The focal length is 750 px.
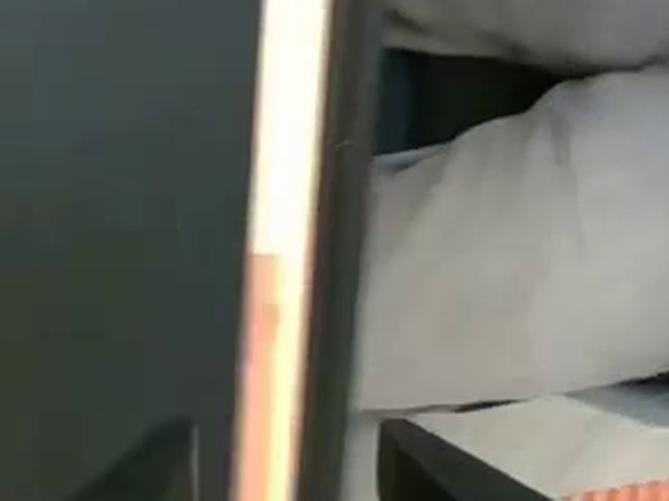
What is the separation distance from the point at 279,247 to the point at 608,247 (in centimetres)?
35.7

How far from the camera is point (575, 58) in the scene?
0.55 metres

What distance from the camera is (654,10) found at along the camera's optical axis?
53.7 centimetres

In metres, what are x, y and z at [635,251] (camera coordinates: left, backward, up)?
(-0.194, -0.523, -0.003)

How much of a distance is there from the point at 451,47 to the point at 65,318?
393 millimetres

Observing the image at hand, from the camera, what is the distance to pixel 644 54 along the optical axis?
557 millimetres

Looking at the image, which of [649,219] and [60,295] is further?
[649,219]

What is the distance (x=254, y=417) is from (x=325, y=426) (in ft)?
0.08

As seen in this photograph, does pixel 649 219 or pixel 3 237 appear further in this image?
pixel 649 219

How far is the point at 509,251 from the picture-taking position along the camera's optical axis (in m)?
0.50

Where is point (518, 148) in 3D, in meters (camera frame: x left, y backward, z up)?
(-0.116, -0.511, 0.064)

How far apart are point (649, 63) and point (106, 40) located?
472mm

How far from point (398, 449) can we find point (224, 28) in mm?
142

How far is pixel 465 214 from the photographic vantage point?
491mm

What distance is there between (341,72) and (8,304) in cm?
11.4

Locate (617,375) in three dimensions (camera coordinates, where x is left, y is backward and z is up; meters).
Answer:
(-0.201, -0.564, -0.092)

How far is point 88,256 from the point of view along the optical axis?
18.9 centimetres

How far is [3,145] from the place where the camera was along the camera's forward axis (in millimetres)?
176

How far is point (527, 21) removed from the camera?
518mm

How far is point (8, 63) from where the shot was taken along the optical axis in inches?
6.89
